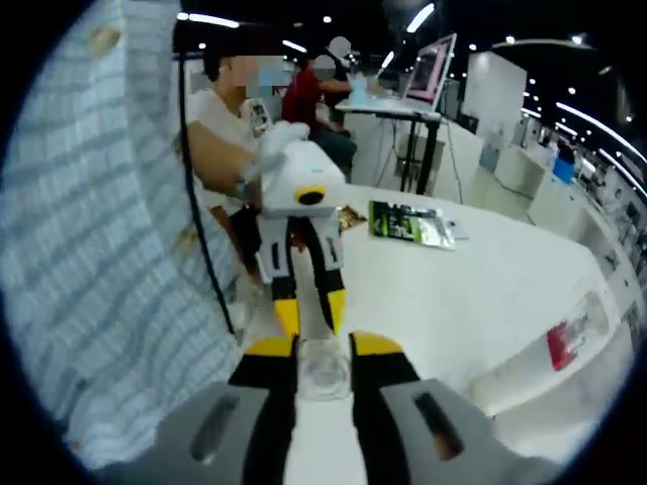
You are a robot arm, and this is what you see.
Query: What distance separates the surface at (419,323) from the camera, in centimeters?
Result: about 22.5 centimeters
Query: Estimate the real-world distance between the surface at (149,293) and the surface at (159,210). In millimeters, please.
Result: about 50 millimeters
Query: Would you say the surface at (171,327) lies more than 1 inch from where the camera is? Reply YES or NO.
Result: YES
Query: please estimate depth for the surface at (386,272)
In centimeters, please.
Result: about 28.7 centimeters
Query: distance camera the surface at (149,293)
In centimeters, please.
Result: about 7.0 centimeters
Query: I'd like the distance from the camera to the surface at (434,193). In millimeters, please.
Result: about 1793 millimeters
